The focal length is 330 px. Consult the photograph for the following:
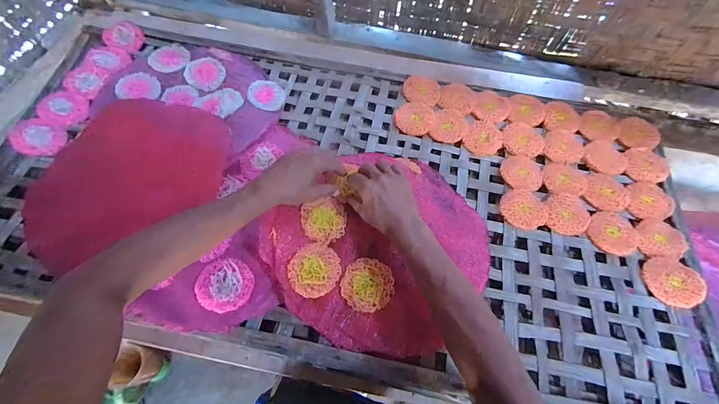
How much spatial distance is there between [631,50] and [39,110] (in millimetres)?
1334

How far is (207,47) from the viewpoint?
0.712 meters

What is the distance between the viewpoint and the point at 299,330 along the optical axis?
0.483 meters

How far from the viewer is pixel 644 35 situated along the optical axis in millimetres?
809

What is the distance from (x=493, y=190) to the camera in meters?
0.603

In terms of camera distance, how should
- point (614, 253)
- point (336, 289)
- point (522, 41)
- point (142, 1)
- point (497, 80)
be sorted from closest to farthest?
point (336, 289) < point (614, 253) < point (497, 80) < point (522, 41) < point (142, 1)

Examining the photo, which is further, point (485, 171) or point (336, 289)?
point (485, 171)

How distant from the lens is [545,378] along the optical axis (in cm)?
45.7

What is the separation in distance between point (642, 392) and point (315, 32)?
3.361 ft

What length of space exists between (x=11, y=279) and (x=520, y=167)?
0.853 metres

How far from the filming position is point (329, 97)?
0.687m

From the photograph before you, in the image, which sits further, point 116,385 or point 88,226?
point 116,385

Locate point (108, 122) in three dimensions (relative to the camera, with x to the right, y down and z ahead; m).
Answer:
(-0.463, -0.147, 0.604)

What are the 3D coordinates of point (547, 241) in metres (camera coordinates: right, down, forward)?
(0.327, 0.069, 0.571)

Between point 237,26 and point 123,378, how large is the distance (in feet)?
3.879

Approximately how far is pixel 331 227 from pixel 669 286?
54.6 centimetres

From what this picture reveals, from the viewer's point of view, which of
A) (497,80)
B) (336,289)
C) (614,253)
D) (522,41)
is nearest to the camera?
(336,289)

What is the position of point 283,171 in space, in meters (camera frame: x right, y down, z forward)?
(-0.104, -0.042, 0.447)

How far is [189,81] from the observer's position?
2.186 ft

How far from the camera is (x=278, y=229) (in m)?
0.488

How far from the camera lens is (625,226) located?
571 millimetres

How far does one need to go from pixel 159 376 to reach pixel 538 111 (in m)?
1.516

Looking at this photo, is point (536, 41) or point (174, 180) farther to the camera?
point (536, 41)
